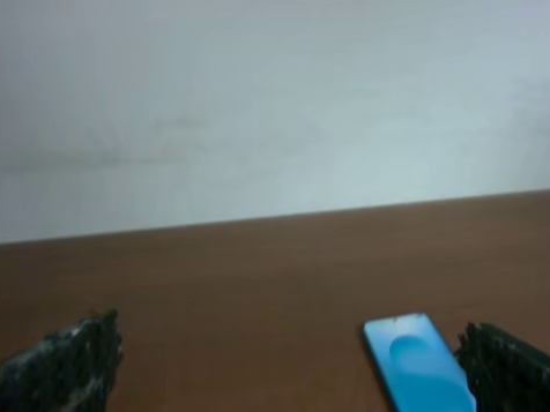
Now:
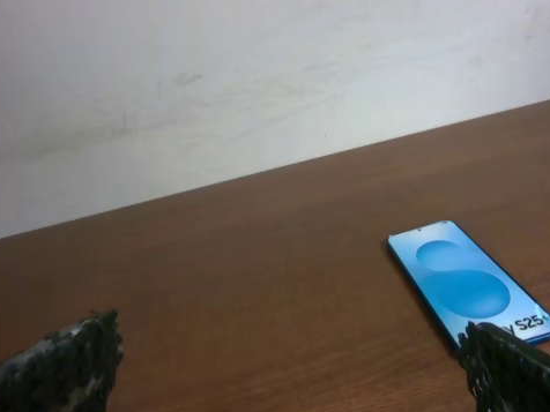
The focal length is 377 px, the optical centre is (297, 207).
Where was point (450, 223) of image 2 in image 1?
[424, 317]
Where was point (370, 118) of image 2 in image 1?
[359, 184]
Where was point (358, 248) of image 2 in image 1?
[334, 330]
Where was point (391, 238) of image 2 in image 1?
[366, 324]
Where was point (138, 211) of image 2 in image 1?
[114, 242]
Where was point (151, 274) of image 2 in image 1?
[122, 323]
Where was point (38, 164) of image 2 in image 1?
[17, 179]
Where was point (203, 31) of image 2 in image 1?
[213, 79]
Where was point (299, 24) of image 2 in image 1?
[307, 89]
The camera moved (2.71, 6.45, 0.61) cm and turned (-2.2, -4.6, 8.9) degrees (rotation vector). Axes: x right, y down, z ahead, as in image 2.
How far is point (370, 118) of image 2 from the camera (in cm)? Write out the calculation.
Match in image 1: (359, 184)
Lens distortion: small
Corrected for the turn = (359, 184) rotated by (2.2, 4.6, -8.9) degrees = (385, 157)
Shift in y = 157 - 118 = 39 px
Pixels from centre = 157 - 207 = -50 px
Depth = (focal length × move down - pixels from centre × move ahead) / shift = (377 × 6.45 - (-50) × 0.61) / 39 = (2431.65 - (-30.5)) / 39 = 2462.15 / 39 = 63.1 cm
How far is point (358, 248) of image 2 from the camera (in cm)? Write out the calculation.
Match in image 1: (334, 330)
Lens distortion: small
Corrected for the turn = (334, 330) rotated by (2.2, 4.6, -8.9) degrees = (382, 306)
Shift in y = 306 - 248 = 58 px
Pixels from centre = 306 - 207 = 99 px
Depth = (focal length × move down - pixels from centre × move ahead) / shift = (377 × 6.45 - 99 × 0.61) / 58 = (2431.65 - 60.39) / 58 = 2371.26 / 58 = 40.9 cm
